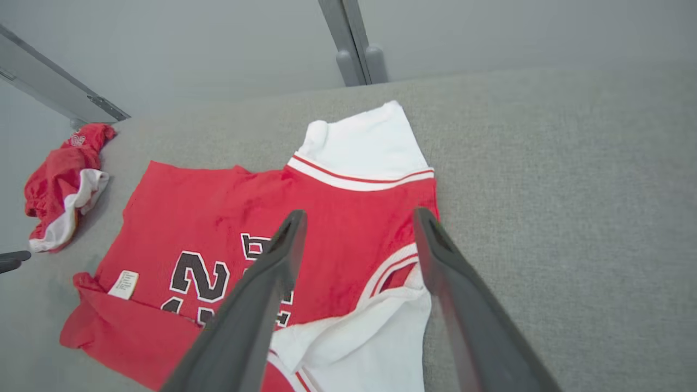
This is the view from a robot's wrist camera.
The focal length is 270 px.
Which of the folded white sleeve @ (359, 337) and the pale wall @ (164, 44) is at the greater distance from the camera?
[1] the pale wall [2] the folded white sleeve

1

Need to know if pixel (50, 193) is further from the camera than pixel (419, 198).
[1] Yes [2] No

1

Out of pixel (426, 53) and pixel (416, 291), which is closer in?
[1] pixel (416, 291) [2] pixel (426, 53)

1

Measure how much further back pixel (451, 90) is relative to pixel (446, 213).
[1] 4.8 inches [2] 3.0 inches

2

Tell me how far into the scene pixel (183, 140) sits, measured from the camera.
[1] 2.0 inches [2] 16.8 inches [3] 8.3 inches [4] 4.1 inches

2

Give me the direct distance from the pale wall @ (164, 44) to the folded white sleeve @ (359, 337).
[1] 21.4 inches [2] 83.4 inches [3] 53.0 inches [4] 33.7 inches

4

